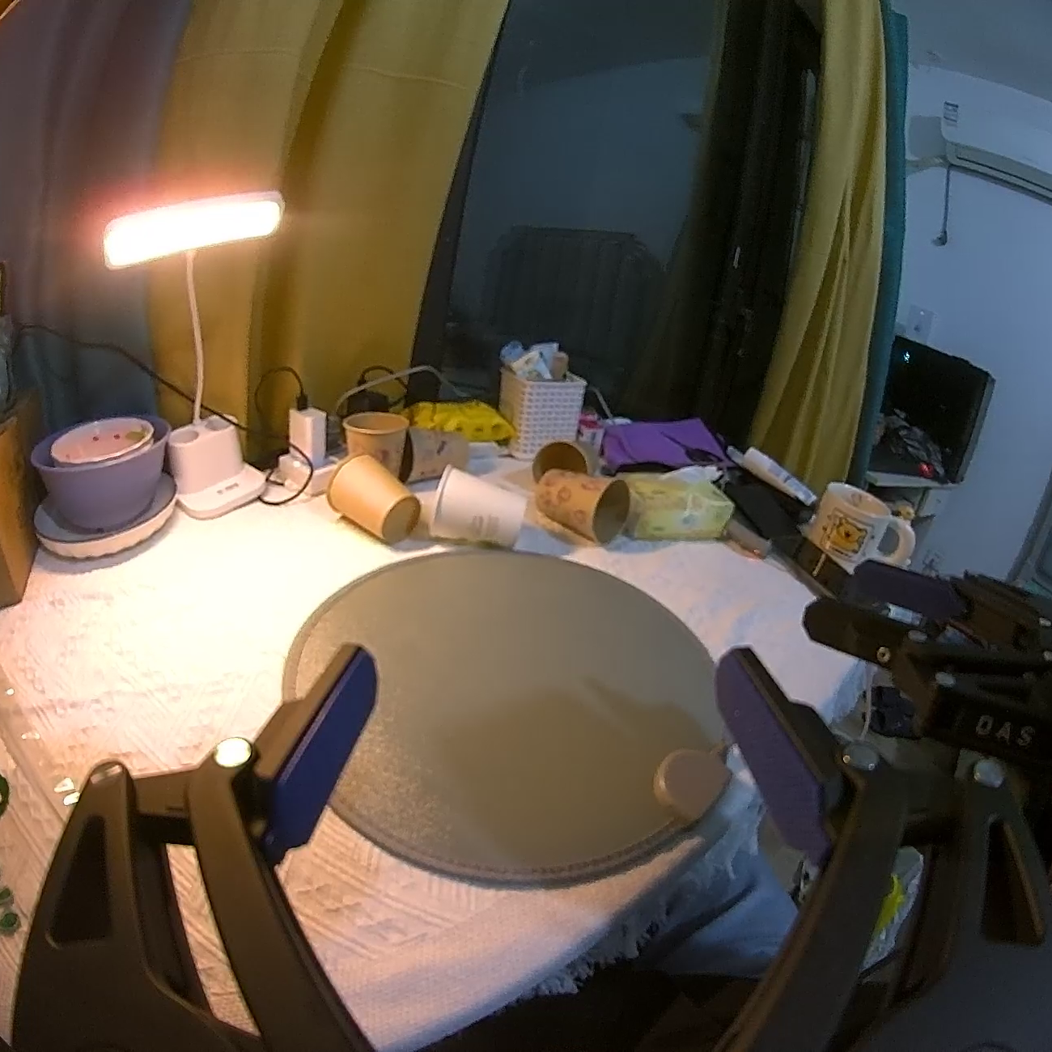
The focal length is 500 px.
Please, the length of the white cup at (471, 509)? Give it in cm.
approximately 8.3 cm
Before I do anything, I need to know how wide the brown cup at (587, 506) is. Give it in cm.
approximately 5.8 cm
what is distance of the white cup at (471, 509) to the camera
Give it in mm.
approximately 454 mm
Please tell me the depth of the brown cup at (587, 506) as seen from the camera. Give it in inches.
approximately 19.2 in
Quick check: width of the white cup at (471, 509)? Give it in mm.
approximately 57 mm
